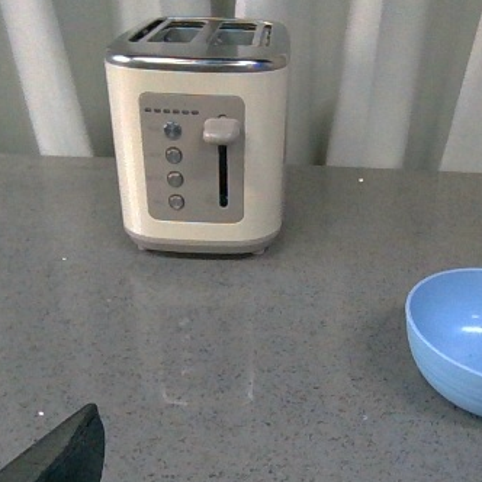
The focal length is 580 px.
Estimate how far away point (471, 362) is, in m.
0.41
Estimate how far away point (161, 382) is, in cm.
39.4
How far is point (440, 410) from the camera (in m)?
0.38
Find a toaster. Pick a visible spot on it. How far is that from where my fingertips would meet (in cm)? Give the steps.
Where the fingertips would meet: pixel (336, 426), depth ≈ 10.2 cm
Toaster: pixel (196, 84), depth ≈ 44.5 cm
Forward = object depth - fingertip depth = 44.5 - 10.2 = 34.3 cm
Right of the fingertips ≈ -7.7 cm
Down from the fingertips ≈ -19.1 cm
Distance = √(forward² + right² + down²) = √(34.3² + (-7.7)² + (-19.1)²) = 40.0 cm
